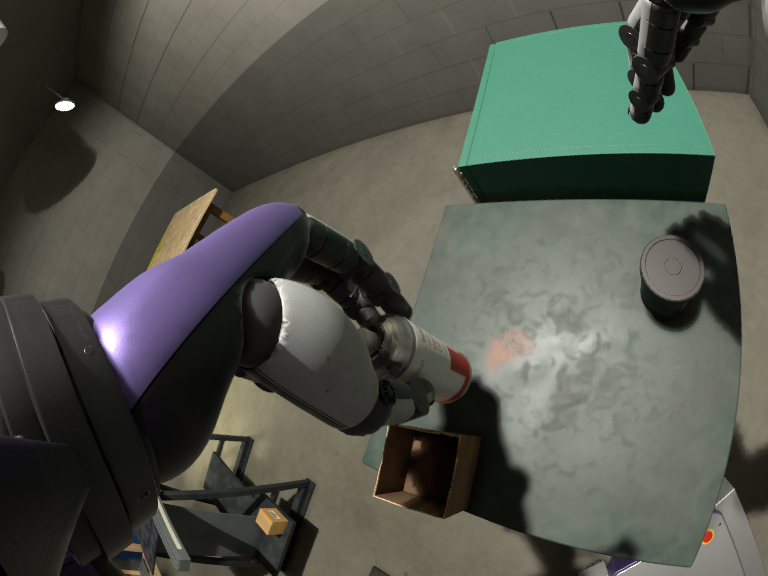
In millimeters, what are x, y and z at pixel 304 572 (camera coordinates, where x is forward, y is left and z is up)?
(1242, 437, -1563)

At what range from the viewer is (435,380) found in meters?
0.29

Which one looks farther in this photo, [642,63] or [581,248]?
[581,248]

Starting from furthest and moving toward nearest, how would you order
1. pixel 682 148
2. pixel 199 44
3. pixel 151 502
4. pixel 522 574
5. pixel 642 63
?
pixel 199 44 → pixel 522 574 → pixel 682 148 → pixel 642 63 → pixel 151 502

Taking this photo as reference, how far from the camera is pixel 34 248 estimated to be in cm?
242.1

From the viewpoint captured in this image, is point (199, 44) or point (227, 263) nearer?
point (227, 263)

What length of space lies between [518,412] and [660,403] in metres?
0.20

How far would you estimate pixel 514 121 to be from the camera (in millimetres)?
521

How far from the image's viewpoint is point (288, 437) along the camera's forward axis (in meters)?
1.74

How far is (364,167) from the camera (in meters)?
2.52

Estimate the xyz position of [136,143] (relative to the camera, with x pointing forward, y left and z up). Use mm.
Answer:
(3411, 3637, 2124)

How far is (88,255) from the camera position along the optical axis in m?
3.09

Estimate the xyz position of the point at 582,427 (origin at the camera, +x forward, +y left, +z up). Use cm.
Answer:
(33.4, -25.7, -18.0)

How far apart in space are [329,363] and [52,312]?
109mm

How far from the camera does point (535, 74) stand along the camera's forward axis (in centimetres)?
54.2

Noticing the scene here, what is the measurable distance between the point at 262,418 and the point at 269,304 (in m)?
2.17

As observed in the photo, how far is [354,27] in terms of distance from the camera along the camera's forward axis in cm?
163.0

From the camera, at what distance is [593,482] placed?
0.958 feet

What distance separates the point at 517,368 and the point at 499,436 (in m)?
0.10

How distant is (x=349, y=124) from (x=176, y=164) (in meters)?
3.20

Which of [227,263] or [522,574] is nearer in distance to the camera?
[227,263]

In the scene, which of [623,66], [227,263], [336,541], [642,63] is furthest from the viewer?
[336,541]

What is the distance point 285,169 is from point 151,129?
7.660 ft
